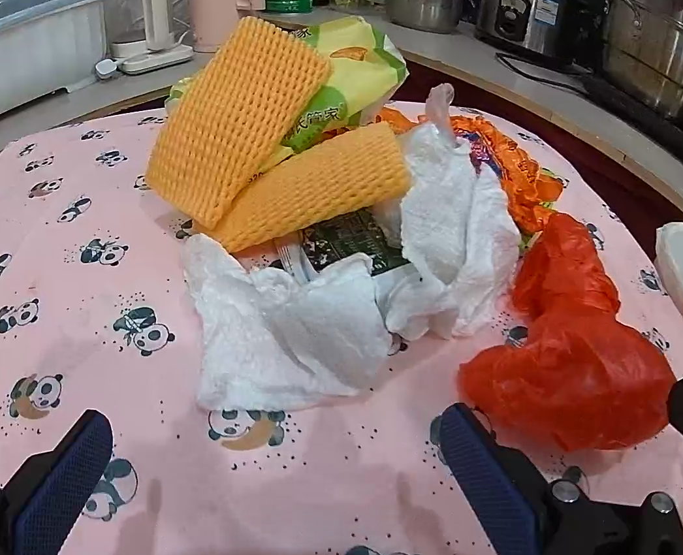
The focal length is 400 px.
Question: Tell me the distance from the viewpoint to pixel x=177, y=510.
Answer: Close to 13.6 centimetres.

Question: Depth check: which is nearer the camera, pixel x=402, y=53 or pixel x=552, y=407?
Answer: Pixel x=552, y=407 is closest.

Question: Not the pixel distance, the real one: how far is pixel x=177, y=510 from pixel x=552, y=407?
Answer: I get 16.2 centimetres.

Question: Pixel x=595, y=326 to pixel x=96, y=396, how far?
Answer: Straight line: 23.6 centimetres.

